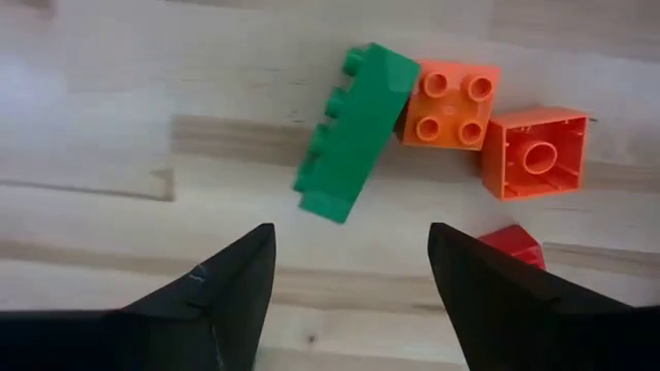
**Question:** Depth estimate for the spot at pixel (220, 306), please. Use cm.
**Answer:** 6.1

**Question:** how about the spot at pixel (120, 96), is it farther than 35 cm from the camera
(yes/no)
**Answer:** No

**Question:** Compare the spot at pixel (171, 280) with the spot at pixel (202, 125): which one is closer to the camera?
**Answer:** spot at pixel (202, 125)

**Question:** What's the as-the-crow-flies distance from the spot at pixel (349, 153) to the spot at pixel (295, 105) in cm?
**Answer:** 4.1

